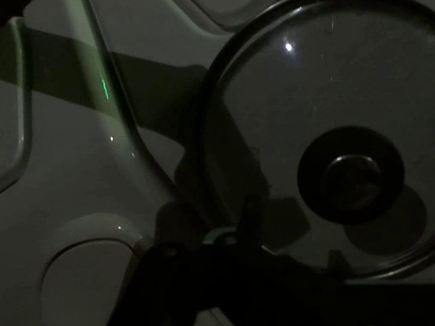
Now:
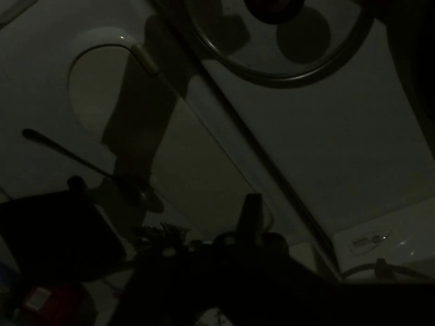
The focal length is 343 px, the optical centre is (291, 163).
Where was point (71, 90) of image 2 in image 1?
[45, 298]
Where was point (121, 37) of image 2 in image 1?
[119, 227]
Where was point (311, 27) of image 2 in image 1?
[398, 207]
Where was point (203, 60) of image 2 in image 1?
hidden
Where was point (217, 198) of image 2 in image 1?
out of view
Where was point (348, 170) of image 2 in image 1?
out of view
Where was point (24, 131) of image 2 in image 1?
out of view
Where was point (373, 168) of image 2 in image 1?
out of view
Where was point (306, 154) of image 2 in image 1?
out of view
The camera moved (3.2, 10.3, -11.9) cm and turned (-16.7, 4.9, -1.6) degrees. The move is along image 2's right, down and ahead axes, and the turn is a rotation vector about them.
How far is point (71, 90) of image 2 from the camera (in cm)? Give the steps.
In image 1: (45, 298)
Lens distortion: small
Without the rotation = (45, 298) rotated by (16.7, -4.9, 1.6) degrees = (14, 190)
Shift in y = 190 − 90 = 100 px
Pixels from centre = 190 − 163 = 27 px
Depth = (focal length × move down − pixels from centre × move ahead) / shift = (343 × 10.3 − 27 × (-11.9)) / 100 = (3532.9 − (-321.3)) / 100 = 3854.2 / 100 = 38.5 cm
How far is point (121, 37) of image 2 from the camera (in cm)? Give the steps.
In image 1: (119, 227)
Lens distortion: small
Without the rotation = (119, 227) rotated by (16.7, -4.9, 1.6) degrees = (82, 121)
Shift in y = 121 − 37 = 84 px
Pixels from centre = 121 − 163 = -42 px
Depth = (focal length × move down − pixels from centre × move ahead) / shift = (343 × 10.3 − (-42) × (-11.9)) / 84 = (3532.9 − 499.8) / 84 = 3033.1 / 84 = 36.1 cm
